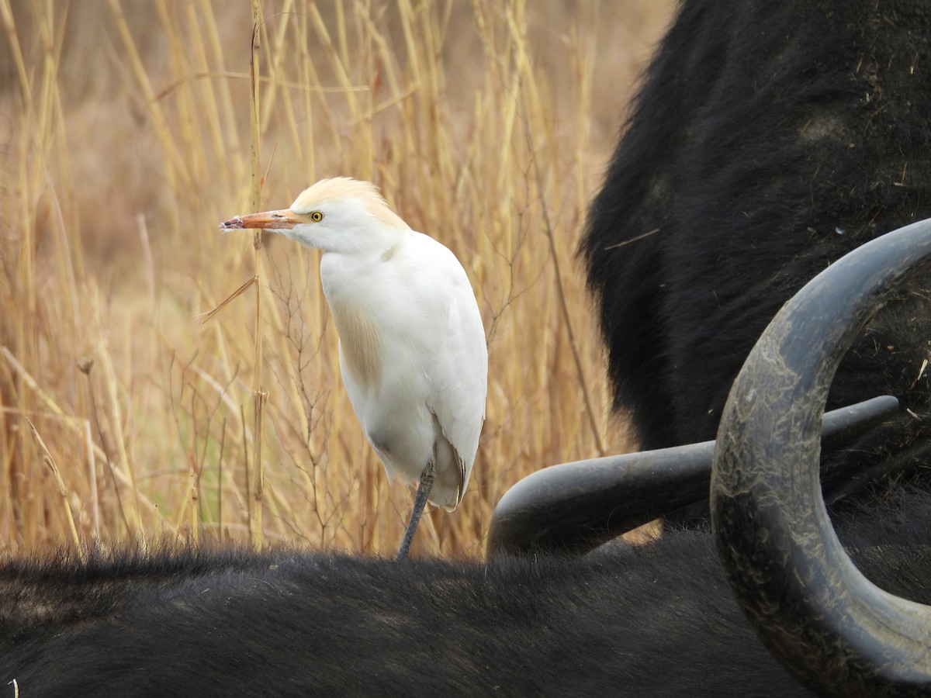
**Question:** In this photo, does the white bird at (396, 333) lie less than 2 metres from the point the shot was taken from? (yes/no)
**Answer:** Yes.

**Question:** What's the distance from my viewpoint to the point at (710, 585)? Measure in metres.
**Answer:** 1.246 metres.

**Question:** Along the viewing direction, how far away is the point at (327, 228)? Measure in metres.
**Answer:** 1.354 metres.

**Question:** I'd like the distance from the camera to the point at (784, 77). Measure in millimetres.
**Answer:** 1638 millimetres.

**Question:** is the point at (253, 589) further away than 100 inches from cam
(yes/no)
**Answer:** No.

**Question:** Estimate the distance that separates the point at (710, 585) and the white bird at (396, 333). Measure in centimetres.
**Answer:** 32.1 centimetres.

